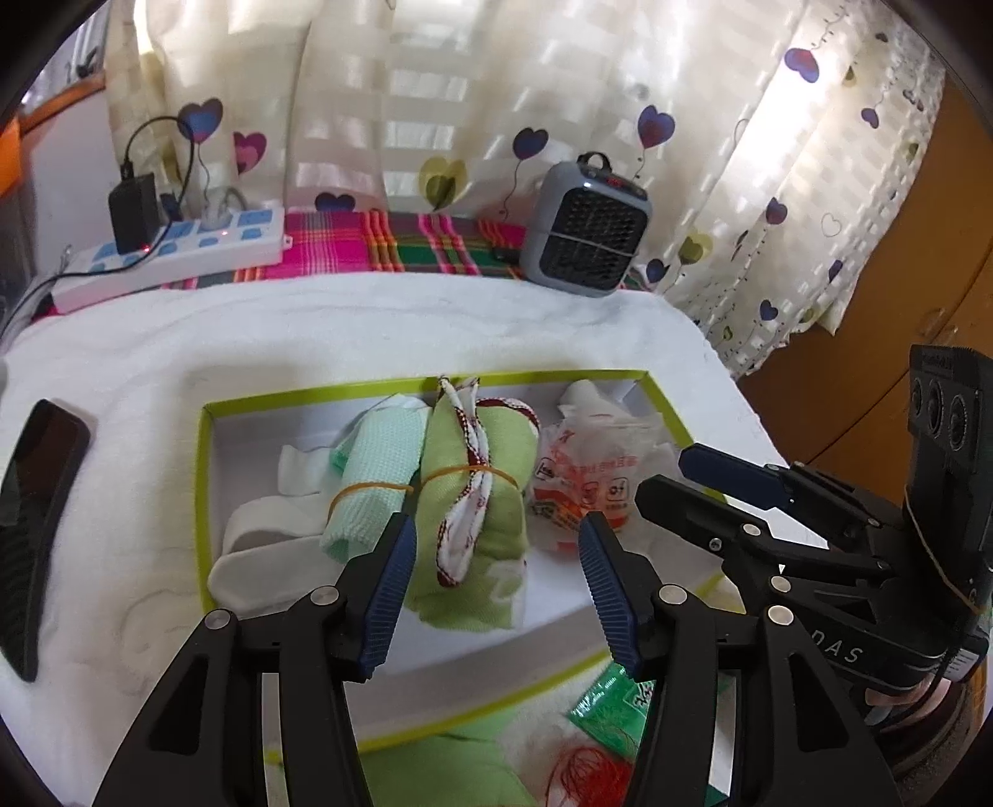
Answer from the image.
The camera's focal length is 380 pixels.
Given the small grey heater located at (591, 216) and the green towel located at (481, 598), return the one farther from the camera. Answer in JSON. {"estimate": "small grey heater"}
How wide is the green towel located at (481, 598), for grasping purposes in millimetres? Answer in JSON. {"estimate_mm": 43}
